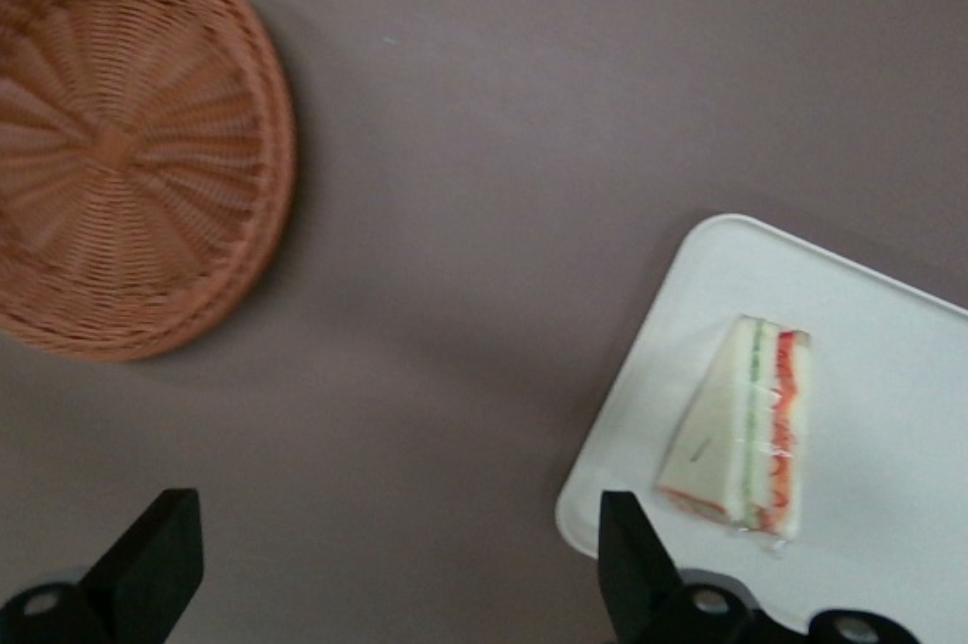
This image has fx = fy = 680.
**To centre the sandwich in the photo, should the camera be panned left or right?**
Right

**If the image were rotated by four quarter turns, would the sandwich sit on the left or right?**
Right

